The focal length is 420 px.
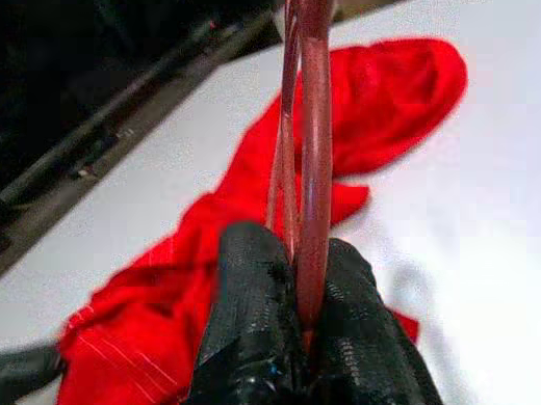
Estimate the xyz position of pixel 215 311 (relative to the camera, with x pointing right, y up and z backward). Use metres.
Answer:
(-0.009, -0.017, -0.065)

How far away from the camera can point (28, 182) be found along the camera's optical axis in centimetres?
109.9

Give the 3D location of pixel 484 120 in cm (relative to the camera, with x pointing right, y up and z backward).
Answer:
(16.1, 6.1, -31.9)

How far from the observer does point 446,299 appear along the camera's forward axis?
0.722 feet

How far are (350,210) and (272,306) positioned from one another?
0.258 metres

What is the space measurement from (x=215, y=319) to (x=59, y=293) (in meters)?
0.448

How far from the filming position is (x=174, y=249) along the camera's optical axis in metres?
0.288

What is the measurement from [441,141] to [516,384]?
19.4 cm

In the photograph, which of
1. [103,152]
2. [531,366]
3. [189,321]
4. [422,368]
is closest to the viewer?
[422,368]

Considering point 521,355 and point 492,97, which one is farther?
point 492,97

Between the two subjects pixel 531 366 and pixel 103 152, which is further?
pixel 103 152

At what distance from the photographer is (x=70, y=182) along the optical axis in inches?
41.83

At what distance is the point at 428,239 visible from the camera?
257 millimetres

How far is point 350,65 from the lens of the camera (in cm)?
42.8

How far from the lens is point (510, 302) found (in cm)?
20.3

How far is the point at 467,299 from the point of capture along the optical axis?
21.5 cm

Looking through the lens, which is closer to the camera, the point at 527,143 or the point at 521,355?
the point at 521,355

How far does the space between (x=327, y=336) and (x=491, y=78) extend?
1.201 ft

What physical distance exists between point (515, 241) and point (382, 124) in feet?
0.511

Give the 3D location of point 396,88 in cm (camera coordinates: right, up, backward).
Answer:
(11.0, 9.9, -37.1)

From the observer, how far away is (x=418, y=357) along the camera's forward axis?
63 millimetres

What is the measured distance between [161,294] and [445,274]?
17.4cm

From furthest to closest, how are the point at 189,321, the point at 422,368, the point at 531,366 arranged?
the point at 189,321
the point at 531,366
the point at 422,368
